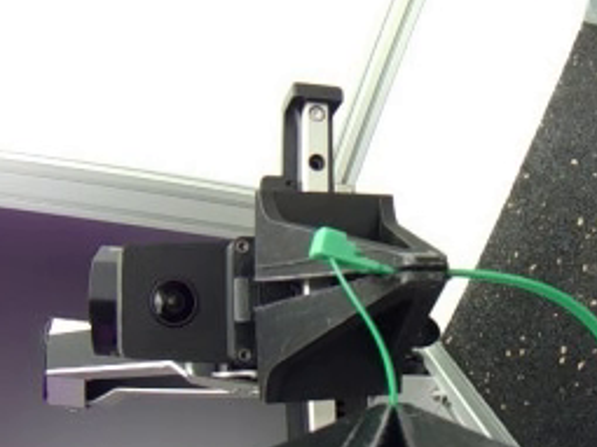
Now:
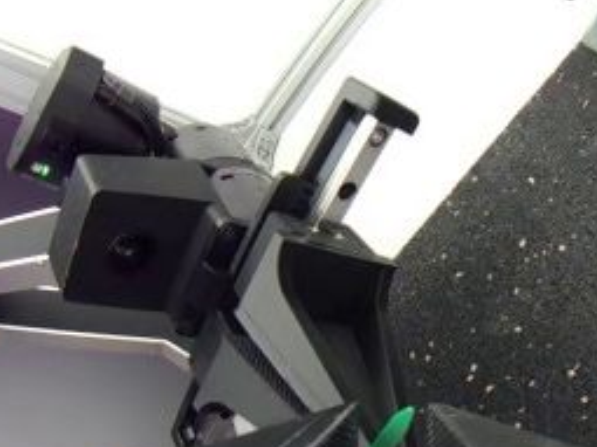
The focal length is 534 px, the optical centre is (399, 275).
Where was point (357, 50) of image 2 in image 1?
[400, 90]
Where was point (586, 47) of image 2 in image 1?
[590, 25]
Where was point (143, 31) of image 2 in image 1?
[203, 123]
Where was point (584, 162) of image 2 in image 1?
out of view
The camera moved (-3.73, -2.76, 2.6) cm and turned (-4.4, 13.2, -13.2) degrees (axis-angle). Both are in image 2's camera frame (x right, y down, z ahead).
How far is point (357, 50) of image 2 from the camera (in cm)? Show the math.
Same point in image 1: (400, 90)
Lens distortion: too large to triangulate
Depth ~ 67.4 cm
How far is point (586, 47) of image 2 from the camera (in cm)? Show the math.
Same point in image 1: (590, 25)
Lens distortion: too large to triangulate
Depth ~ 41.4 cm
